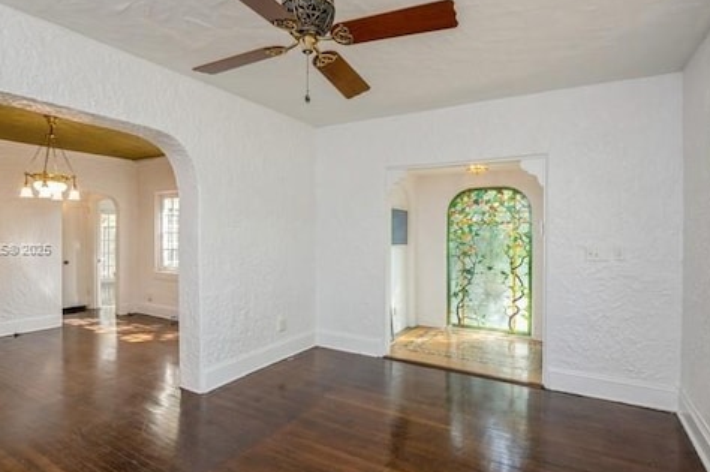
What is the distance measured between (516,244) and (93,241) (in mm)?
7493

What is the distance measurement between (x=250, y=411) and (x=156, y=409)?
73cm

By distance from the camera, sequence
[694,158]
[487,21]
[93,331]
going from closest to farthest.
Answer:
[487,21] → [694,158] → [93,331]

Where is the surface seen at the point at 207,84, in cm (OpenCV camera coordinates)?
(-127, -128, 345)

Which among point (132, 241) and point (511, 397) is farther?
point (132, 241)

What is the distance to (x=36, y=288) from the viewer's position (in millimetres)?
5475

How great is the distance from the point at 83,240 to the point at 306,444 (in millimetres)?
7190

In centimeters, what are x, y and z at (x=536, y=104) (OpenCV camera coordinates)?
(160, -116, 373)

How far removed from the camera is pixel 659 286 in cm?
328

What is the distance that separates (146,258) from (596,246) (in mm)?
6519

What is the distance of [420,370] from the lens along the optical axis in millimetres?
4061

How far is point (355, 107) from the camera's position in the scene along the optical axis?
4058mm

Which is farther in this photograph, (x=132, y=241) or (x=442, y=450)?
(x=132, y=241)

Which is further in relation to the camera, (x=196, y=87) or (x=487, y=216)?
(x=487, y=216)

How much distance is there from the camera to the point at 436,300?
20.3ft

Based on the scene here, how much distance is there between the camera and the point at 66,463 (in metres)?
2.26

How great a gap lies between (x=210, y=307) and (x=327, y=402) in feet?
4.18

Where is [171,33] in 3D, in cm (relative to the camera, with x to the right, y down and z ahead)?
(-115, -126, 253)

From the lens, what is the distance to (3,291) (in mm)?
5137

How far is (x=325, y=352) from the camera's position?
4571 millimetres

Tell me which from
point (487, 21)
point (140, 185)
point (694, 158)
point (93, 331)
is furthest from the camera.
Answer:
point (140, 185)

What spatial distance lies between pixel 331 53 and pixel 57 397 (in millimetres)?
3431

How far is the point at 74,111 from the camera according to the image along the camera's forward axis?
8.29 ft
